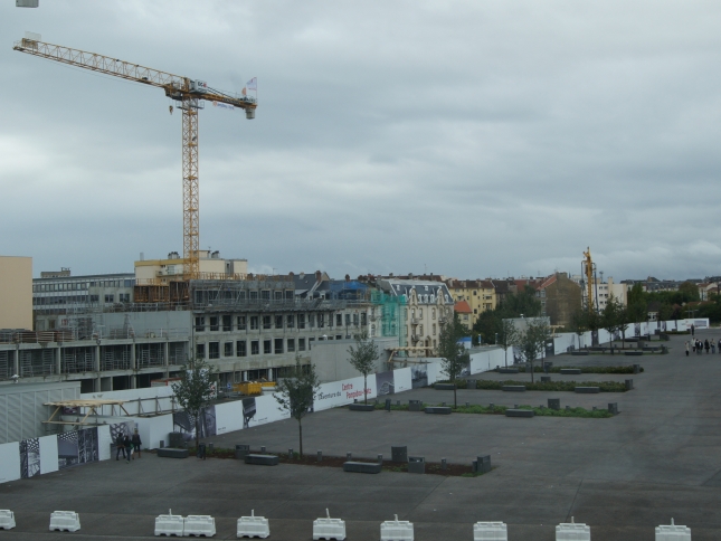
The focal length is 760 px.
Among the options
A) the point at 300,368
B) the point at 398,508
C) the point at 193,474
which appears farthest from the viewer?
the point at 300,368

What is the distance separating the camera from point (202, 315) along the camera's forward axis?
244 feet

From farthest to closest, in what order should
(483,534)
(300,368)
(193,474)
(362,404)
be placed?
(362,404)
(300,368)
(193,474)
(483,534)

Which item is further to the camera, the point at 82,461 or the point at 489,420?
the point at 489,420

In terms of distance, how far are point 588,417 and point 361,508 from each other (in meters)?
20.0

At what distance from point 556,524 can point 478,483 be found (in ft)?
18.2

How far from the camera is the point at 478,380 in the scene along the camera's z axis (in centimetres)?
5697

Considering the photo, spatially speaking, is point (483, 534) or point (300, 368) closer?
point (483, 534)

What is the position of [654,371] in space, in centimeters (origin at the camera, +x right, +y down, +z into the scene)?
(2296, 791, 5921)

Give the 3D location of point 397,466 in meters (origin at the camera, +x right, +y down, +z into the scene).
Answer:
(1.42, 7.55, 29.34)

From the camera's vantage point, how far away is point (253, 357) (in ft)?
258

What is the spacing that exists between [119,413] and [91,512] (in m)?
17.3

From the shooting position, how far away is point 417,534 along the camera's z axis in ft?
66.8

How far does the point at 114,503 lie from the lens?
83.5 ft

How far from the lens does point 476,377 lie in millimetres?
63176

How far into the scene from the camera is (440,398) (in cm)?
5063

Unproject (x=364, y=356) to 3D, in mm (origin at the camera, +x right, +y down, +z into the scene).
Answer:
(283, 5340, 47627)

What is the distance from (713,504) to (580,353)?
56.8 metres

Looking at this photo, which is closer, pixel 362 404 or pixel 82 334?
pixel 362 404

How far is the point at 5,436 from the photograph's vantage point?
32656 millimetres

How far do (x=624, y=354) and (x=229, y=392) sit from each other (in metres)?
39.6

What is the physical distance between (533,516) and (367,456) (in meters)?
11.3

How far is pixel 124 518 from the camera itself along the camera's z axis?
23542 millimetres
